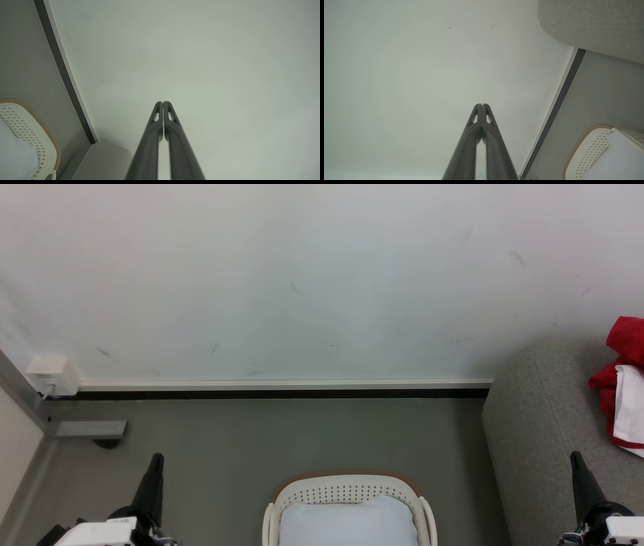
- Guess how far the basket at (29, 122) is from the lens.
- Approximately 329 mm
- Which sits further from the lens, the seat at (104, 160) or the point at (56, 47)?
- The seat at (104, 160)
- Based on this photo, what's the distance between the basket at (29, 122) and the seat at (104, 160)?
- Approximately 400 mm
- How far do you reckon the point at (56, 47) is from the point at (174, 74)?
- Approximately 536 mm
